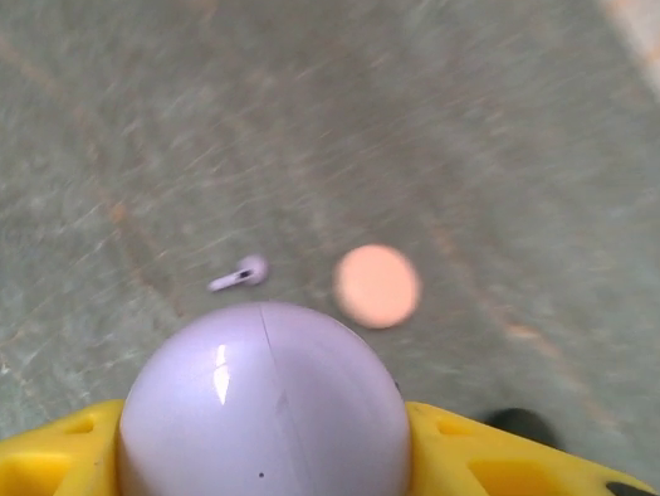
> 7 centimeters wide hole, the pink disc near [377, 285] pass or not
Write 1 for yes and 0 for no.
1
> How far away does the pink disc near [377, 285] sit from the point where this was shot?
28.0 centimeters
